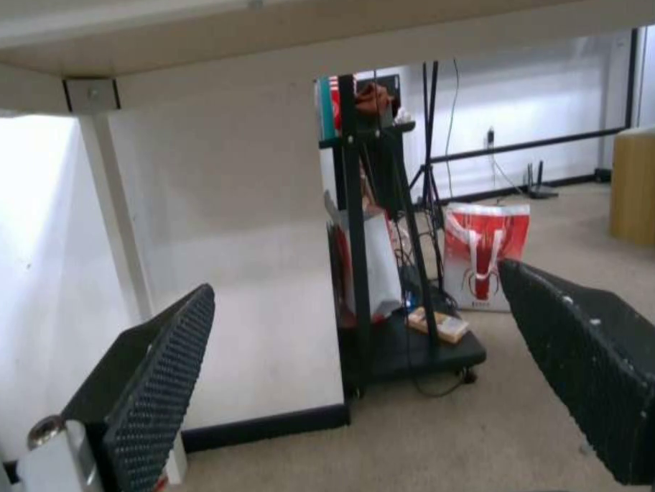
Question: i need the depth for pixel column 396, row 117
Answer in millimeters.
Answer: Maybe 1045 mm.

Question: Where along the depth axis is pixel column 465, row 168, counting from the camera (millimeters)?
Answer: I'd say 2952 mm.

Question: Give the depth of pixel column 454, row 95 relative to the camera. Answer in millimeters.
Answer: That's 2860 mm.

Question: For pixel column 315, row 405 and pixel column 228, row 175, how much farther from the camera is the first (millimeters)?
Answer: My estimate is 127 mm.

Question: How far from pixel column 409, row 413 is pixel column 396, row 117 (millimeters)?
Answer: I'd say 632 mm.

